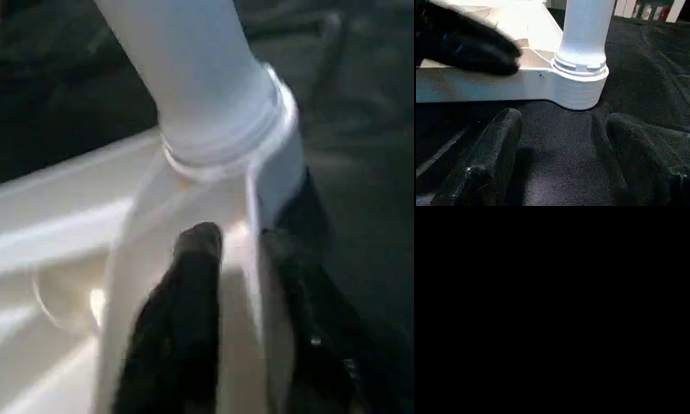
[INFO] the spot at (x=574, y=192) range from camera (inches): 4.3
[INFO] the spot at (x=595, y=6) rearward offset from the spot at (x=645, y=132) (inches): 1.9
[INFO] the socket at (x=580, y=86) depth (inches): 6.2
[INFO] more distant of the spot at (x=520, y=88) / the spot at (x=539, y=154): spot at (x=520, y=88)
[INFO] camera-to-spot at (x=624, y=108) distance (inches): 7.0
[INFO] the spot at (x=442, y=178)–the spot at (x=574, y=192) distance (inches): 3.4
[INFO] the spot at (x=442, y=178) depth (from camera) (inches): 4.4
